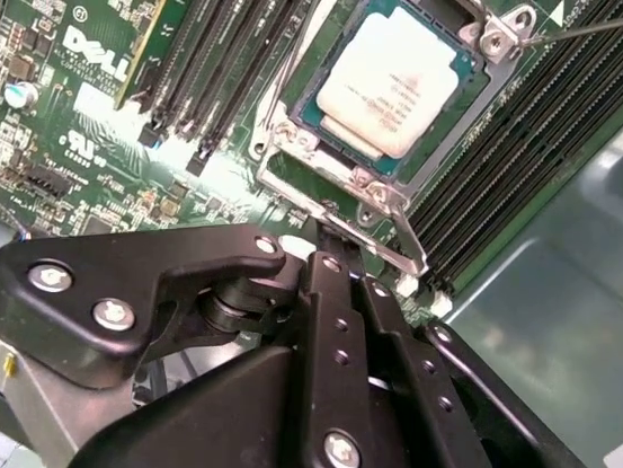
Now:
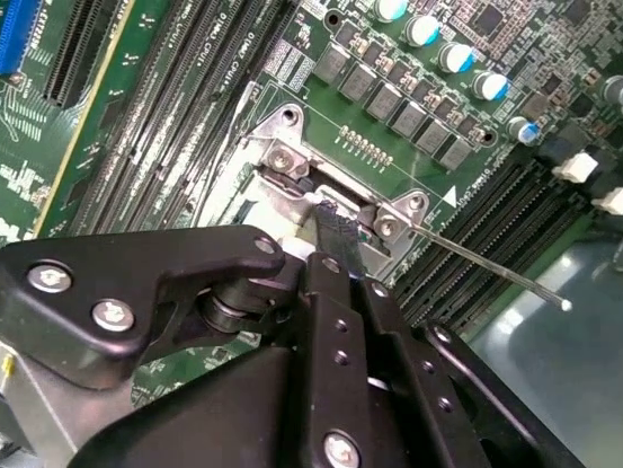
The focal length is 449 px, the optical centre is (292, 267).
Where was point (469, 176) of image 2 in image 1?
out of view
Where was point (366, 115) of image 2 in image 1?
out of view
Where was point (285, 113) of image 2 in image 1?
out of view
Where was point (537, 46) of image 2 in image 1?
out of view
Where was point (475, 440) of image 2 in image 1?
on the gripper
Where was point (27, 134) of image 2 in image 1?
out of view
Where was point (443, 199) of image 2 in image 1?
[550, 15]
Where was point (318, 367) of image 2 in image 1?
on the gripper
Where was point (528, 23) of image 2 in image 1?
out of view
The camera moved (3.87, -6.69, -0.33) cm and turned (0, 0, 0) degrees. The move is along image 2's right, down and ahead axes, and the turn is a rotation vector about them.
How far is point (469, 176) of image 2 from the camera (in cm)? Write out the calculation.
Match in image 1: out of view, so can't triangulate
Depth by eye ≈ 16.1 cm
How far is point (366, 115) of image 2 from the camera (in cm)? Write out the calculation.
Match in image 1: out of view, so can't triangulate
Depth by eye ≈ 15.2 cm
